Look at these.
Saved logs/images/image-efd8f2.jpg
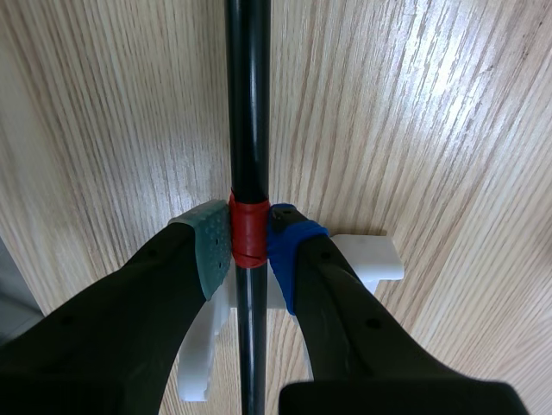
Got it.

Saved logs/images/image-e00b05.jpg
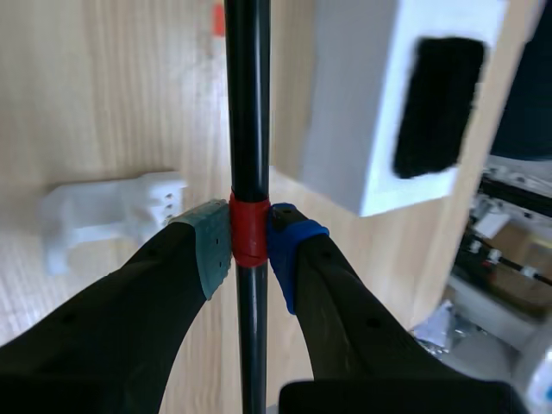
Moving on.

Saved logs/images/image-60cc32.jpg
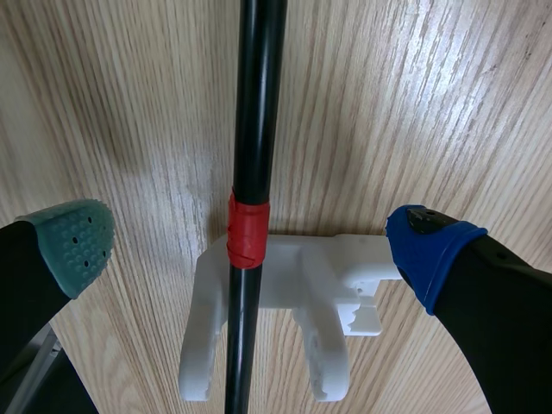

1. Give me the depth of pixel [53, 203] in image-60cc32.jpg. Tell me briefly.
13.7cm or so.
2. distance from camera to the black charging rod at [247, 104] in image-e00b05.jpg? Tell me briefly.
Looks like 8.8cm.
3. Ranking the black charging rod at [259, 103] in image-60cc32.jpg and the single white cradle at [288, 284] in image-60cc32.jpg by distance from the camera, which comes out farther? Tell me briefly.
Looks like the single white cradle.
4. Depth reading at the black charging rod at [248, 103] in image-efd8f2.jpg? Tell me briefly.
Approximately 8.7cm.
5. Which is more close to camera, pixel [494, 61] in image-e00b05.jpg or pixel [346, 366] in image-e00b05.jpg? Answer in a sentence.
The closer one is pixel [346, 366] in image-e00b05.jpg.
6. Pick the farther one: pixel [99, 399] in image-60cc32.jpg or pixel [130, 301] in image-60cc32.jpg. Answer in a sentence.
It's pixel [99, 399] in image-60cc32.jpg.
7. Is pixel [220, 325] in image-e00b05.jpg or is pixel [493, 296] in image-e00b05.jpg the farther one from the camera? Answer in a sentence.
That's pixel [493, 296] in image-e00b05.jpg.
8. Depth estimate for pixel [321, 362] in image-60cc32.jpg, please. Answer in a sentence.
The camera is 11.4cm from pixel [321, 362] in image-60cc32.jpg.
